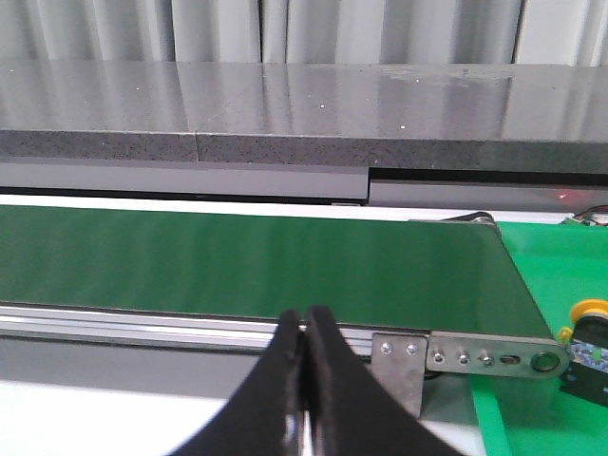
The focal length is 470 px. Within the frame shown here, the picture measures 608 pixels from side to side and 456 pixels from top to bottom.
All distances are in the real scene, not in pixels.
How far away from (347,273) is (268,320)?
77mm

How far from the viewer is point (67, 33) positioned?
1.150 metres

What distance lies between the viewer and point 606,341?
0.336 metres

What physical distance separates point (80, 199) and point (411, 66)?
750 mm

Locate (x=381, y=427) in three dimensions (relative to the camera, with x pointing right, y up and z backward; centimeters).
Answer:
(1.1, -3.0, -6.7)

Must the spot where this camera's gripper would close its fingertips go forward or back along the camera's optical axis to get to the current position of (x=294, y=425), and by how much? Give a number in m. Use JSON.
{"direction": "back", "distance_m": 0.048}

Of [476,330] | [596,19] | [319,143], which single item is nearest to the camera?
[476,330]

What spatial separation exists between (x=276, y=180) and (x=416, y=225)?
248 mm

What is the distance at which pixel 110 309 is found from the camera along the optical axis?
1.025 ft

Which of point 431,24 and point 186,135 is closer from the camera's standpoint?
point 186,135

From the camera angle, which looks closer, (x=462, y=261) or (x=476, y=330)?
(x=476, y=330)

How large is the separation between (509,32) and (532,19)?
0.049 metres

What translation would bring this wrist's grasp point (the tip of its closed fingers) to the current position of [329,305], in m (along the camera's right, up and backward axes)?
(0.016, -0.027, -0.196)

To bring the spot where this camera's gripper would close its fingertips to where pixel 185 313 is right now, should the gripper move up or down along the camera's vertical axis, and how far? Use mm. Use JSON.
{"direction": "down", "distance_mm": 32}

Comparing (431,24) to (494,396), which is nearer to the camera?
(494,396)

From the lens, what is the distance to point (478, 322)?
0.967 ft

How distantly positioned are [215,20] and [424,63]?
49.3 cm

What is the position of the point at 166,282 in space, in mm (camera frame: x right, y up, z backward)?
(-97, -47, -338)

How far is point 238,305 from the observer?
0.313 m

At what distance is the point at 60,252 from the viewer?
378mm

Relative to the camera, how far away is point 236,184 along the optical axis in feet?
2.042

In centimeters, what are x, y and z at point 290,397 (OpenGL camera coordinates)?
(-0.2, -2.9, -7.6)

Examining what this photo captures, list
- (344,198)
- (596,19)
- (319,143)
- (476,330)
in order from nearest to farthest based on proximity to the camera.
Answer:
1. (476,330)
2. (319,143)
3. (344,198)
4. (596,19)

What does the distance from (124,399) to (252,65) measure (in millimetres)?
865

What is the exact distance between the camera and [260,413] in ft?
0.233

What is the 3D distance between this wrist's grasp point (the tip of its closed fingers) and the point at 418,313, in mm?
203

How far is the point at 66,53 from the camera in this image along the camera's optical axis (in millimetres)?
1167
